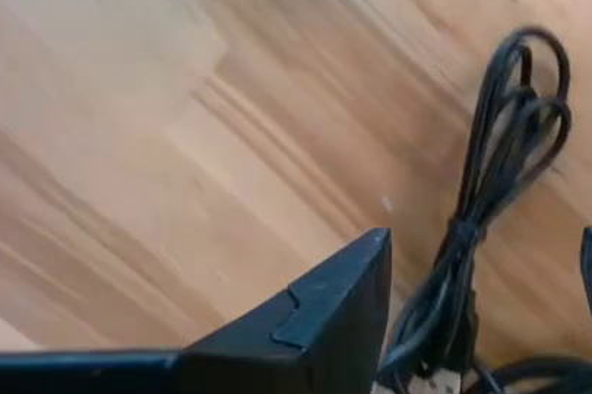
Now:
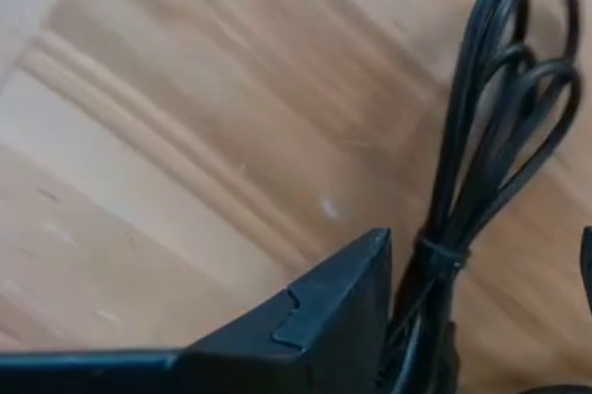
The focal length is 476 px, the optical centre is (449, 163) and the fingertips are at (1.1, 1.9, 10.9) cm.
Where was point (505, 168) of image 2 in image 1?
[514, 173]
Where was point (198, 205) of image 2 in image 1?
[294, 196]
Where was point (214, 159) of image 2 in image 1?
[310, 164]
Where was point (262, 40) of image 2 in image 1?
[349, 82]
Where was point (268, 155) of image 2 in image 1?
[347, 162]
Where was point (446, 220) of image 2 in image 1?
[470, 207]
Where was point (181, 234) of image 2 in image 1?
[280, 216]
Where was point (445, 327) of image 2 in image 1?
[466, 291]
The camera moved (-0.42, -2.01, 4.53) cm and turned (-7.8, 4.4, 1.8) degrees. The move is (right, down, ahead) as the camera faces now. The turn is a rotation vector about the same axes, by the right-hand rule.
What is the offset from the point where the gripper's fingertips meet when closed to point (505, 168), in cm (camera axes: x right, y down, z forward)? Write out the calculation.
Same point in image 1: (514, 173)
Lens distortion: small
Corrected for the turn = (514, 173) rotated by (7.8, -4.4, -1.8) degrees = (477, 107)
Disparity in y = 107 − 168 = -61 px
Pixels from centre = 107 − 163 = -56 px
Depth = (focal length × move down − pixels from centre × move ahead) ÷ disparity = (476 × (-2.01) − (-56) × 4.53) ÷ (-61) = (-956.76 − (-253.68)) ÷ (-61) = -703.08 ÷ (-61) = 11.5 cm
Right of the camera = (x − centre x) × depth ÷ focal length = (505 − 449) × 11.5 ÷ 476 = 1.4 cm
Down from the camera = (y − centre y) × depth ÷ focal length = (168 − 163) × 11.5 ÷ 476 = 0.1 cm
Offset = (right, down, depth) − fingertips = (1.4, 0.1, 11.5) − (1.1, 1.9, 10.9) = (0.3, -1.8, 0.6) cm
Between the fingers? maybe
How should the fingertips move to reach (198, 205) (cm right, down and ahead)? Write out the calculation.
Same point in image 1: (294, 196)
Lens distortion: small
Corrected for the turn = (294, 196) rotated by (7.8, -4.4, -1.8) degrees = (253, 137)
Disparity in y = 137 − 205 = -68 px
Pixels from centre = 137 − 163 = -26 px
Depth = (focal length × move down − pixels from centre × move ahead) ÷ disparity = (476 × (-2.01) − (-26) × 4.53) ÷ (-68) = (-956.76 − (-117.78)) ÷ (-68) = -838.98 ÷ (-68) = 12.3 cm
Right of the camera = (x − centre x) × depth ÷ focal length = (198 − 449) × 12.3 ÷ 476 = -6.5 cm
Down from the camera = (y − centre y) × depth ÷ focal length = (205 − 163) × 12.3 ÷ 476 = 1.1 cm
Offset = (right, down, depth) − fingertips = (-6.5, 1.1, 12.3) − (1.1, 1.9, 10.9) = (-7.6, -0.8, 1.4) cm
Between the fingers? no
